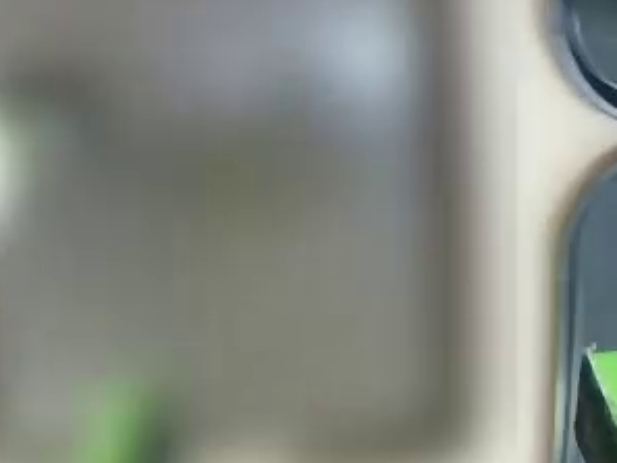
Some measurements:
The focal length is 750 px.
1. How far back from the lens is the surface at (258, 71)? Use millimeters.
approx. 345 millimeters
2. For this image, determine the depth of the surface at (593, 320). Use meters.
approx. 0.391 meters
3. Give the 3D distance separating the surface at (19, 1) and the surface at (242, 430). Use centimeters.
approx. 25.2 centimeters
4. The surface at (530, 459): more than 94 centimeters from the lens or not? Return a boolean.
false
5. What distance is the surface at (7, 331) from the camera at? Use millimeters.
approx. 383 millimeters
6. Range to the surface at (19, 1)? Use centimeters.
approx. 33.1 centimeters
